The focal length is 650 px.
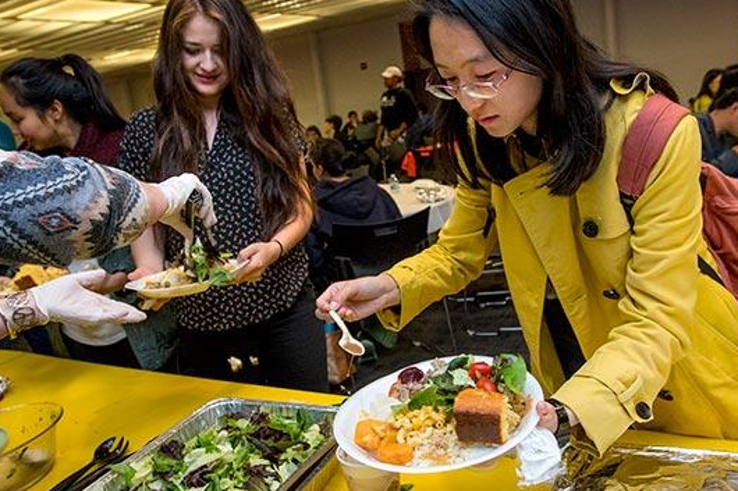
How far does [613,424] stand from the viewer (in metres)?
1.00

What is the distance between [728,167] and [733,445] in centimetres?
338

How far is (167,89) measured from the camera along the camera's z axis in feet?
6.43

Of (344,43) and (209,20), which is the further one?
(344,43)

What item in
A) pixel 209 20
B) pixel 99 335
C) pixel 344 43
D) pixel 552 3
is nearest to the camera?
pixel 552 3

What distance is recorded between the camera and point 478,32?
3.45ft

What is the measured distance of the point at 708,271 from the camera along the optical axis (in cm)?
130

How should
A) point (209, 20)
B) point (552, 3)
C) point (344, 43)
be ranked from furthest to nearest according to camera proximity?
point (344, 43) → point (209, 20) → point (552, 3)

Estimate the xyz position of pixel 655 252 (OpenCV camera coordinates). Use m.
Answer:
(0.49, 0.01, 1.11)

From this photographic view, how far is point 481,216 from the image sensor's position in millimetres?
1517

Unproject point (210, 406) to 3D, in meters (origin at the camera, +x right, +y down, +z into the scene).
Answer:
(-0.36, 0.37, 1.49)

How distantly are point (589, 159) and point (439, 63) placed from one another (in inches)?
12.4

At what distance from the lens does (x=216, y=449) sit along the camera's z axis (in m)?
1.33

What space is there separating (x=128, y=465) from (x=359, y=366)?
116 inches

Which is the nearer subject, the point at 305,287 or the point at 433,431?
the point at 433,431

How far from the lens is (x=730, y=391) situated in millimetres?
1233

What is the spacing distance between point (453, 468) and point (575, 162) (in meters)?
0.57

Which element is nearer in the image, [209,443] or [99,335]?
[209,443]

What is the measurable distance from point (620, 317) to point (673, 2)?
36.3ft

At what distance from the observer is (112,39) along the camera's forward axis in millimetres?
11323

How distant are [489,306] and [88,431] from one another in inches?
150

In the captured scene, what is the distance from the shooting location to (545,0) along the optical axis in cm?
105

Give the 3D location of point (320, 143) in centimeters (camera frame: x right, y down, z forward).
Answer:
(-33, -69, 445)
